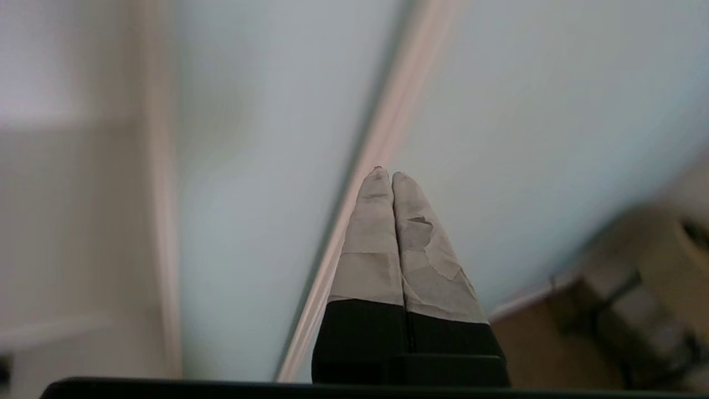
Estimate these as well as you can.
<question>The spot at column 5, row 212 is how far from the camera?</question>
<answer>21.0 inches</answer>
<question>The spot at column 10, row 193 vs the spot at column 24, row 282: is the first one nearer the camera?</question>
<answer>no</answer>
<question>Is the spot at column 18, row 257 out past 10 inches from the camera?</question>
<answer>yes</answer>
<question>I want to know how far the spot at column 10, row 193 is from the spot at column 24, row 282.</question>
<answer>7.5 inches</answer>
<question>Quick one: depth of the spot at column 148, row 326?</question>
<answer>20.4 inches</answer>
